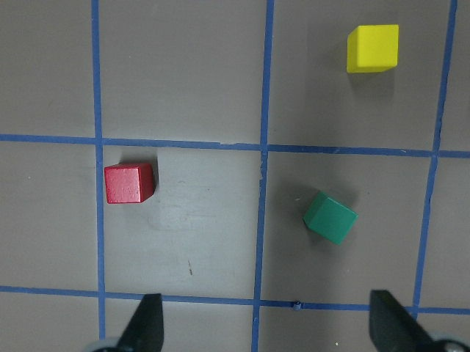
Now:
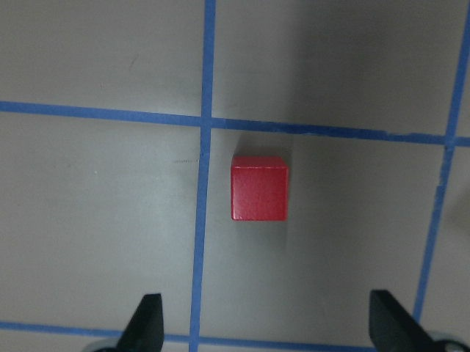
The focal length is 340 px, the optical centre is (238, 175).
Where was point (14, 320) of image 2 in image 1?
out of view
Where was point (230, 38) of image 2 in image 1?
[107, 88]
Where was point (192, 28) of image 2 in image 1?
[87, 84]
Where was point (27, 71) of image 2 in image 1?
out of view
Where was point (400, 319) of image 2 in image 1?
on the gripper
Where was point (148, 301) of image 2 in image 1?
on the gripper
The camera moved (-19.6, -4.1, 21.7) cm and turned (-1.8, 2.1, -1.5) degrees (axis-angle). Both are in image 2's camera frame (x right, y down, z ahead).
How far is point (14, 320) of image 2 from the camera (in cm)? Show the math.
In image 1: out of view, so can't triangulate
Depth by eye ~ 30.9 cm
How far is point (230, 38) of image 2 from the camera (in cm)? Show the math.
In image 1: (107, 88)
Lens distortion: small
With the camera's turn undone = (107, 88) rotated by (1.8, -2.1, 1.5) degrees = (94, 71)
Disparity in x = 94 - 230 = -136 px
Pixels from centre = 94 - 238 = -144 px
Depth = (focal length * move right - pixels from centre * move ahead) / disparity = (340 * (-19.6) - (-144) * 21.7) / (-136) = (-6664 - (-3124.8)) / (-136) = -3539.2 / (-136) = 26.0 cm
